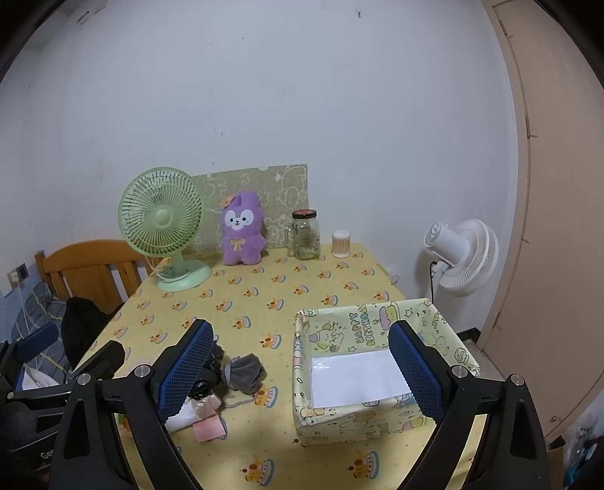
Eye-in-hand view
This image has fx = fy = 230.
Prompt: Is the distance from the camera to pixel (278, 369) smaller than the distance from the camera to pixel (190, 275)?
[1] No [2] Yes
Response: 2

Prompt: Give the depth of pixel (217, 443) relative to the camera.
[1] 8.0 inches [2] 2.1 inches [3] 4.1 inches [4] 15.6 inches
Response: 1

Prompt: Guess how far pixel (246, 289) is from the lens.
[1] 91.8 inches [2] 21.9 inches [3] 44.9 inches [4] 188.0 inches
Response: 2

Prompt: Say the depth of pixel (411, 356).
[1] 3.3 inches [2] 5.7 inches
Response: 1

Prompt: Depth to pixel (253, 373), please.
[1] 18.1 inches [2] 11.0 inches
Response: 2

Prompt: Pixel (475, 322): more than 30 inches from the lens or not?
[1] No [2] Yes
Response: 2

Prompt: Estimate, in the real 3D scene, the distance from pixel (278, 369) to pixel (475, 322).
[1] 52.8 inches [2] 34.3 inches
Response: 1

